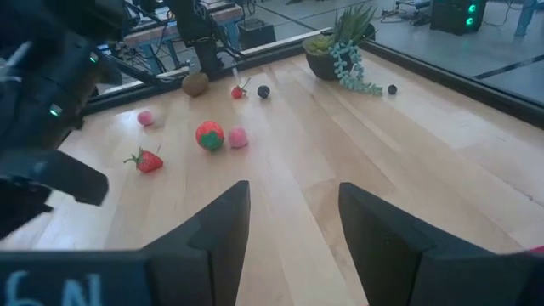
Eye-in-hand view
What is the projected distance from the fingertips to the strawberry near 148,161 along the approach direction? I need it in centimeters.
27.5 cm more.
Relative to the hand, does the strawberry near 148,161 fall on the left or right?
I'm going with left.
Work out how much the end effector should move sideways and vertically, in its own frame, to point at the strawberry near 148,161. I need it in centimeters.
The gripper should go 19.0 cm to the left and 10.0 cm down.
